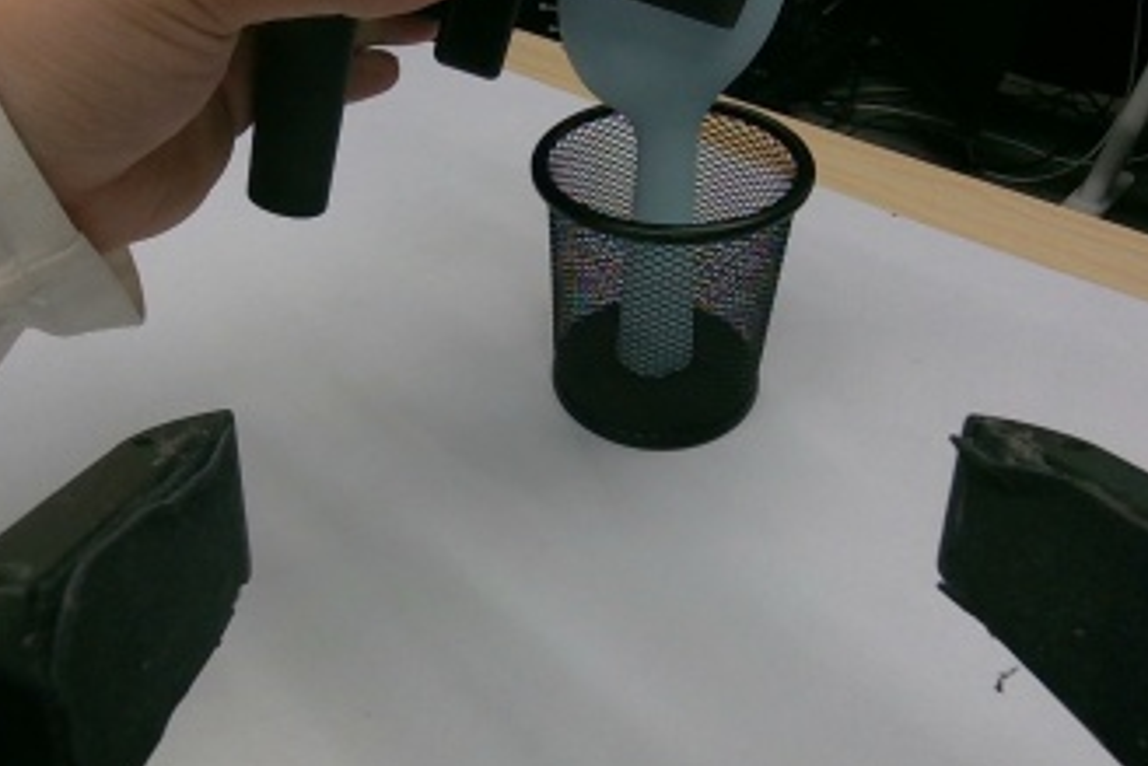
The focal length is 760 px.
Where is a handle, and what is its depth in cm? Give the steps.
Location: (306, 47)
Endpoints: (252, 113), (339, 118)
Apparent size = sqrt((339 - 252)**2 + (118 - 113)**2) = 87 px
True size ~ 2.3 cm
Distance = focal length * true size / apparent size = 760 * 2.3 / 87 = 20.1 cm
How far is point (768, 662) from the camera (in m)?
0.226
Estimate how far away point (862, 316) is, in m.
0.333
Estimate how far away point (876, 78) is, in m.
1.826
